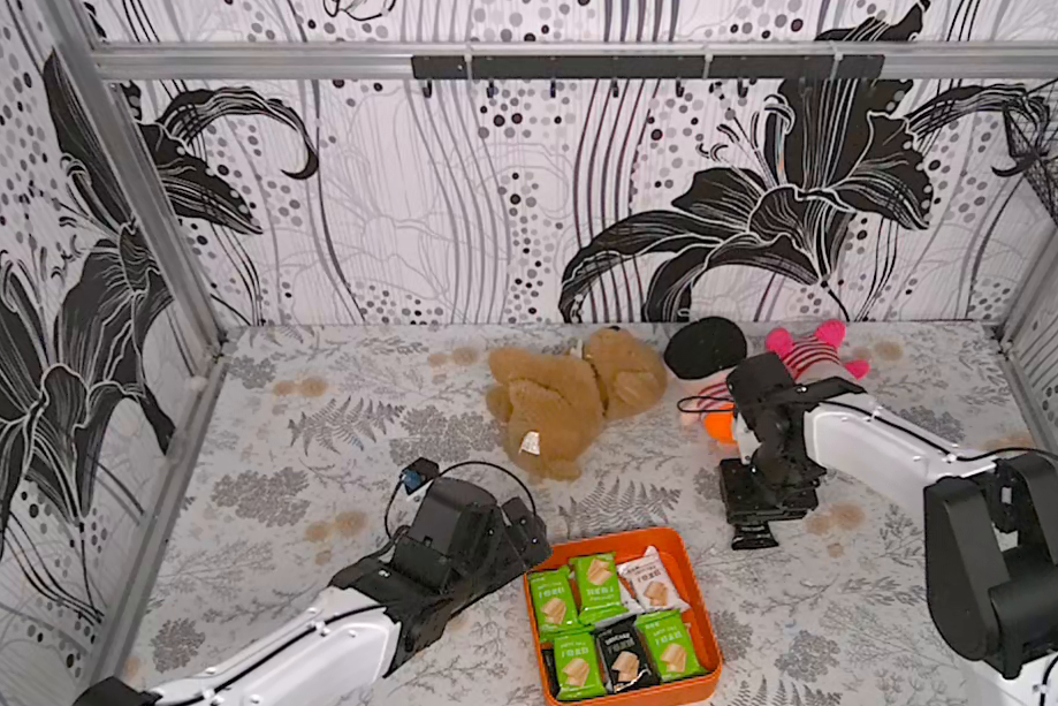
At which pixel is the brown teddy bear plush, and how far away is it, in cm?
(555, 409), 101.3 cm
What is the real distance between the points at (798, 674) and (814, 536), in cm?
18.1
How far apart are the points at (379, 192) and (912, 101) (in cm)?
67.0
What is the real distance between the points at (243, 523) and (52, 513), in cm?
20.6
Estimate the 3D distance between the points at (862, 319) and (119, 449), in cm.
104.0
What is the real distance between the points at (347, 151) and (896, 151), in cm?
68.9
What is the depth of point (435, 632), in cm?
66.6
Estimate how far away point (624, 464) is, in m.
1.086
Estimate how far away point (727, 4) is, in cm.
91.6
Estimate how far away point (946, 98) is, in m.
1.006
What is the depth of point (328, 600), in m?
0.603
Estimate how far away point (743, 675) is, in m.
0.908
